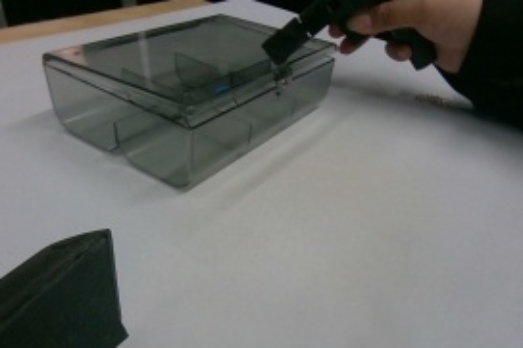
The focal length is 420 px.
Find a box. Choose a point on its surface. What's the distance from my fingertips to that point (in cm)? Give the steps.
Where the fingertips would meet: at (318, 258), depth ~ 11.4 cm
Box: at (174, 95), depth ~ 22.9 cm
Forward = object depth - fingertip depth = 22.9 - 11.4 = 11.5 cm
Right of the fingertips ~ -6.9 cm
Down from the fingertips ~ -8.2 cm
Total distance = sqrt(forward**2 + right**2 + down**2) = sqrt(11.5**2 + (-6.9)**2 + (-8.2)**2) = 15.7 cm
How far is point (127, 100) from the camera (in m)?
0.24
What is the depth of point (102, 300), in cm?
8.4
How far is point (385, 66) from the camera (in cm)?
49.1
